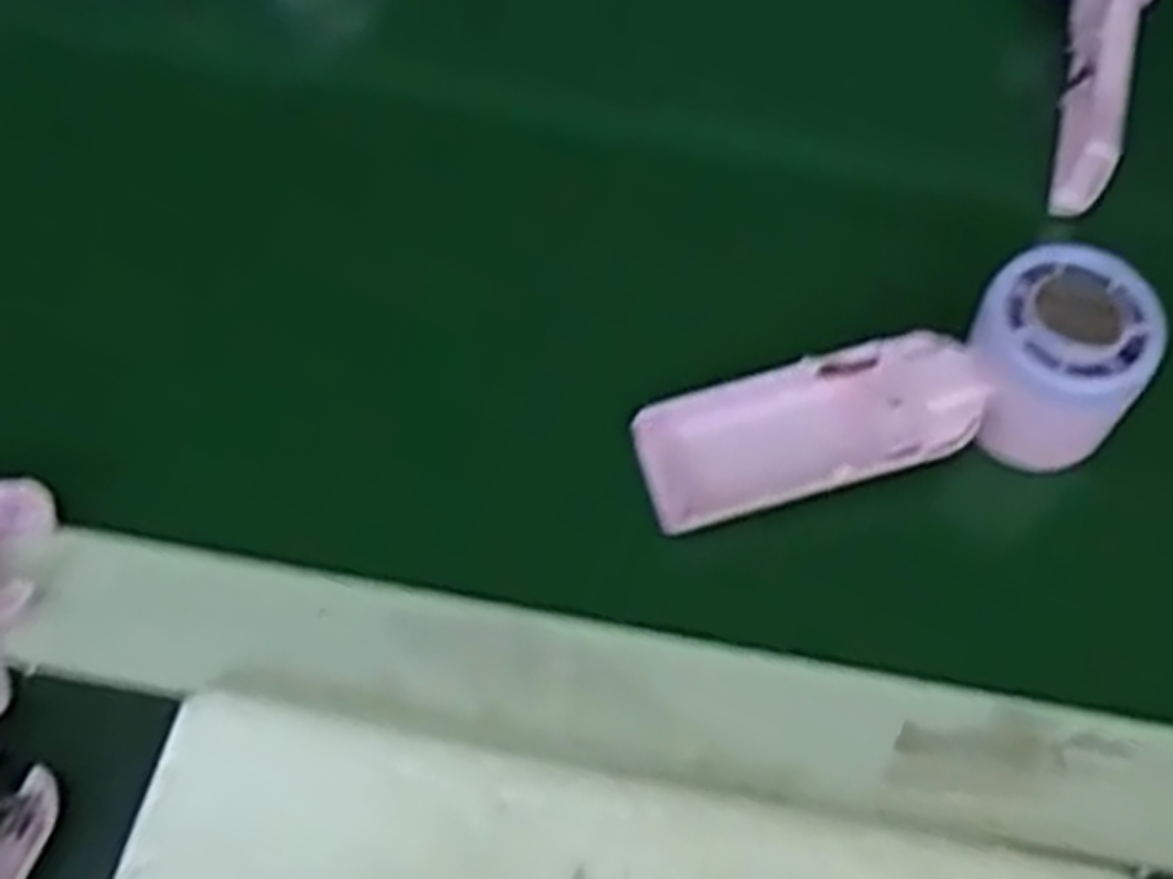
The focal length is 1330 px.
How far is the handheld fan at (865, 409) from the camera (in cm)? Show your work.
Opposite edges: (658, 517), (1164, 310)
Physical span ~ 18.0 cm
Apparent span = sqrt((1164 - 658)**2 + (517 - 310)**2) = 547 px
Distance = focal length * physical span / apparent span = 1330 * 18.0 / 547 = 43.8 cm
